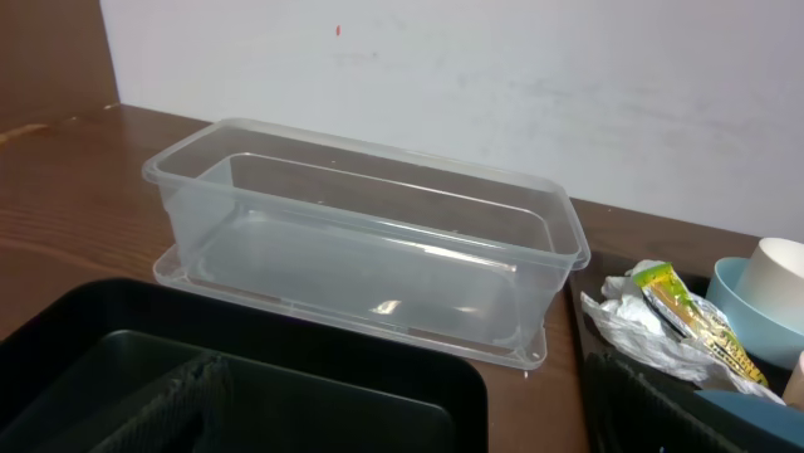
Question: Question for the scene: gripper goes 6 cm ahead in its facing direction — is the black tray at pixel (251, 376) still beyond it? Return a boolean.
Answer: True

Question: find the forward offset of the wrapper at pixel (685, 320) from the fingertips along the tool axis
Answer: About 192 mm.

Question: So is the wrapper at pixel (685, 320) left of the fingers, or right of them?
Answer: Right.

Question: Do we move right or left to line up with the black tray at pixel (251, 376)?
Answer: Left.

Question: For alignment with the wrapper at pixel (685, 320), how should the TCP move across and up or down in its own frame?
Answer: Right: 228 mm, down: 140 mm.

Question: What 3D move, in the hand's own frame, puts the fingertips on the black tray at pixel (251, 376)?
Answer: Left: 102 mm, down: 137 mm, forward: 129 mm.

